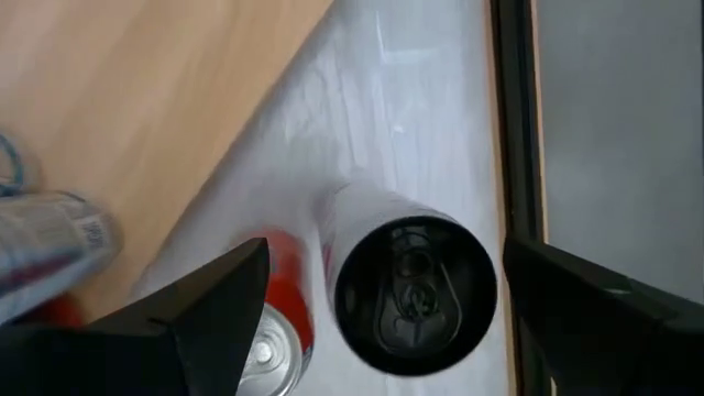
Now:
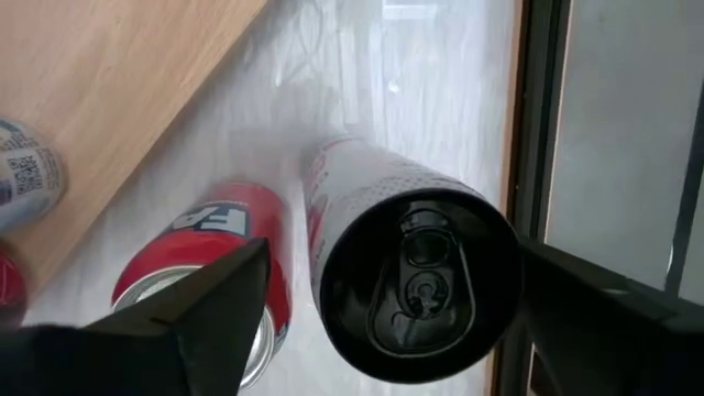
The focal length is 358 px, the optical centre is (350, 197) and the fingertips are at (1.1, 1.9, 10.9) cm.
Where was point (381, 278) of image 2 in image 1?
[381, 291]
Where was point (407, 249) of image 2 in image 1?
[398, 266]
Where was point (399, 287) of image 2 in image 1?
[396, 297]
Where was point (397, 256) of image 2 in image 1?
[391, 272]
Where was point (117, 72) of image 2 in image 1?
[159, 148]
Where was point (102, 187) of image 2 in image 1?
[151, 242]
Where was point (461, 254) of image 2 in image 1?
[442, 267]
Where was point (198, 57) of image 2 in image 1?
[223, 130]
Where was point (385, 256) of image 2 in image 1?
[382, 272]
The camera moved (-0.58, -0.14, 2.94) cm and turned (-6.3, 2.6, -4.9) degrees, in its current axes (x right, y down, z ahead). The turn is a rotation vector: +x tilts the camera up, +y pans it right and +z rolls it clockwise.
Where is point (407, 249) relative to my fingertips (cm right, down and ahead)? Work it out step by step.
Match in image 1: (398, 266)
Lens distortion: small
With the camera's turn undone = (398, 266) rotated by (6.3, -2.6, 4.9) degrees = (377, 229)
Parallax in x = 377 - 407 = -30 px
Pixels from centre = 377 - 350 = 27 px
Depth = (focal length * move right - pixels from centre * move ahead) / parallax = (358 * (-0.58) - 27 * 2.94) / (-30) = (-207.64 - 79.38) / (-30) = -287.02 / (-30) = 9.6 cm
Right of the camera = (x - centre x) * depth / focal length = (407 - 350) * 9.6 / 358 = 1.5 cm
Down from the camera = (y - centre y) * depth / focal length = (249 - 197) * 9.6 / 358 = 1.4 cm
From the fingertips = (right, down, depth) - fingertips = (1.5, 1.4, 9.6) - (1.1, 1.9, 10.9) = (0.4, -0.5, -1.3) cm
Between the fingers? yes
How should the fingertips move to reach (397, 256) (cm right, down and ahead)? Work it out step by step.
Match in image 1: (391, 272)
Lens distortion: small
With the camera's turn undone = (391, 272) rotated by (6.3, -2.6, 4.9) degrees = (369, 234)
Parallax in x = 369 - 397 = -28 px
Pixels from centre = 369 - 350 = 19 px
Depth = (focal length * move right - pixels from centre * move ahead) / parallax = (358 * (-0.58) - 19 * 2.94) / (-28) = (-207.64 - 55.86) / (-28) = -263.5 / (-28) = 9.4 cm
Right of the camera = (x - centre x) * depth / focal length = (397 - 350) * 9.4 / 358 = 1.2 cm
Down from the camera = (y - centre y) * depth / focal length = (256 - 197) * 9.4 / 358 = 1.5 cm
From the fingertips = (right, down, depth) - fingertips = (1.2, 1.5, 9.4) - (1.1, 1.9, 10.9) = (0.1, -0.4, -1.5) cm
Between the fingers? yes
